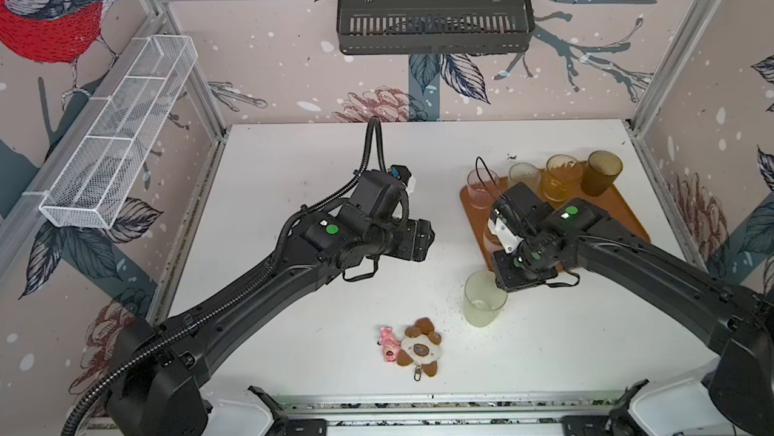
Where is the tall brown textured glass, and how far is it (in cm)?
(603, 167), 106.0 cm
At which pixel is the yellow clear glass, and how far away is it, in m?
(559, 168), 1.059 m
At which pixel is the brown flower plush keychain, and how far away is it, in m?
(420, 348), 0.817 m
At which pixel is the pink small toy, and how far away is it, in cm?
(390, 347), 81.3 cm
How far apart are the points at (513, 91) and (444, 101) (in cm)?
18.7
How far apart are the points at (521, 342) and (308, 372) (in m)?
0.414
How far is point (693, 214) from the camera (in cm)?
104.0
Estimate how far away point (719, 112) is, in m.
0.937
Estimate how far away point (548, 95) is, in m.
1.209
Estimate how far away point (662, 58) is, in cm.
110.1
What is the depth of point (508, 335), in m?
0.865
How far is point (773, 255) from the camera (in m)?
0.805
